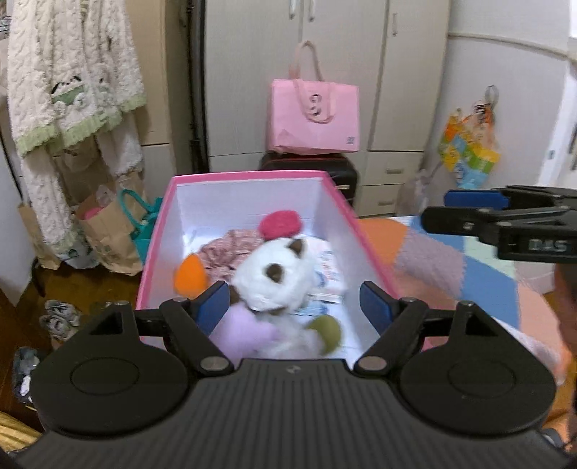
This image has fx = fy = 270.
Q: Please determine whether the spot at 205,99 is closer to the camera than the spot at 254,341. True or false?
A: false
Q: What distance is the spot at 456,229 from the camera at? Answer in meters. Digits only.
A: 0.149
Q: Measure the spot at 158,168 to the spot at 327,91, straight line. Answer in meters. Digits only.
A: 0.793
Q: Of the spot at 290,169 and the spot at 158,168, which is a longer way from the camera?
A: spot at 158,168
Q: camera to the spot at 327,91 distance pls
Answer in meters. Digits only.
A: 0.882
